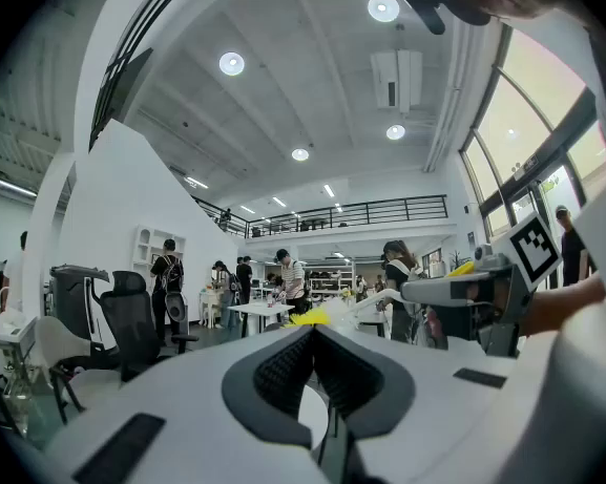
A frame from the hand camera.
What distance separates the spot at (x=345, y=313) from the camera (metres)?
Answer:
0.20 meters or so.
I need to know which is nearer the camera, the spot at (x=206, y=256) or the spot at (x=220, y=219).
Answer:
Looks like the spot at (x=206, y=256).
How long would a straight line from the spot at (x=206, y=256) to the spot at (x=445, y=165) be (metres)?
Answer:
About 7.28 meters.
What depth would a depth sensor at the camera report for the spot at (x=206, y=151) (metres)?
Answer:
Approximately 5.18 meters.
Camera distance of the spot at (x=209, y=113) (metres)?
Answer:
Looks like 3.75 meters.
Calculate the distance from the spot at (x=220, y=219) to the spot at (x=206, y=151). Give it in metres.
Answer:
Looks like 2.76 meters.
Which would the camera see as farther away: the spot at (x=194, y=142) or the spot at (x=445, y=165)?
Answer:
The spot at (x=194, y=142) is the farther one.
What is the direct line distance between the spot at (x=345, y=313) and the spot at (x=209, y=113) (metres)?
Answer:
About 6.13 meters.
